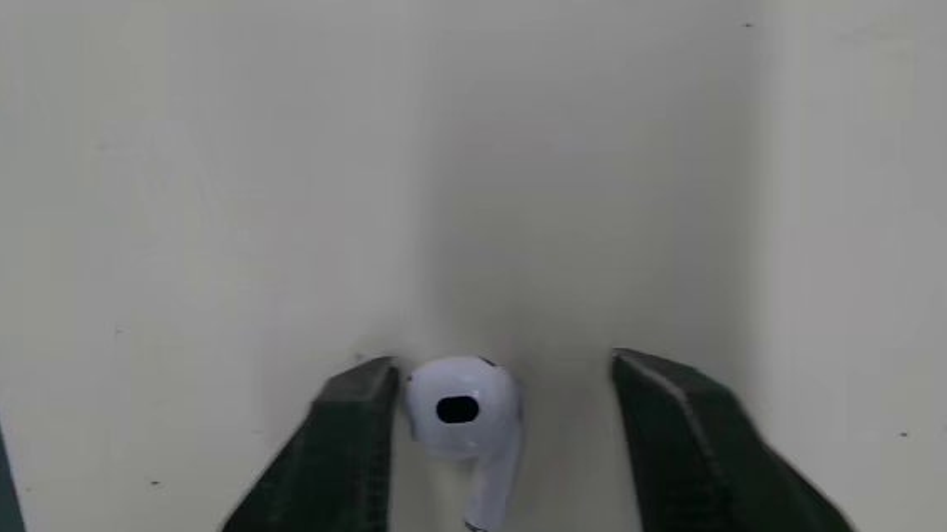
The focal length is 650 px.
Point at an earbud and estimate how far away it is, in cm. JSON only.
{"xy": [464, 407], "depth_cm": 10.1}
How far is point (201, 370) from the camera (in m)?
0.109
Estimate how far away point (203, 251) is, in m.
0.103
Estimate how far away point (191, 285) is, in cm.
10.4
